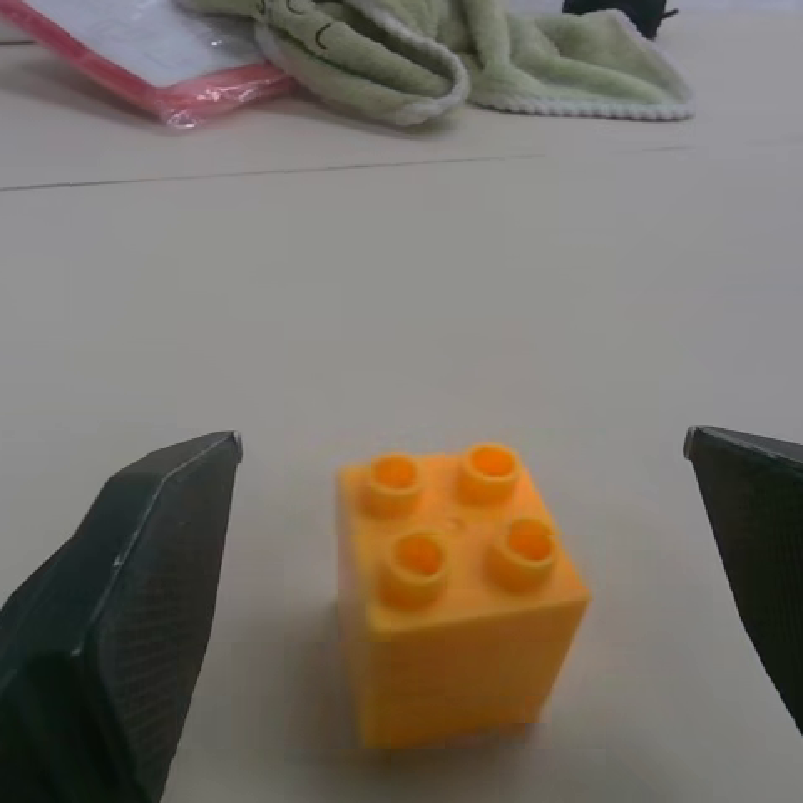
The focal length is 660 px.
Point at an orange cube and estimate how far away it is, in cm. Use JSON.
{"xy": [459, 584], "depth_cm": 8.9}
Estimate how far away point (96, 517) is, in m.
0.067
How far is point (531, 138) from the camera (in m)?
0.353
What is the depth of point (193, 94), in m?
0.339
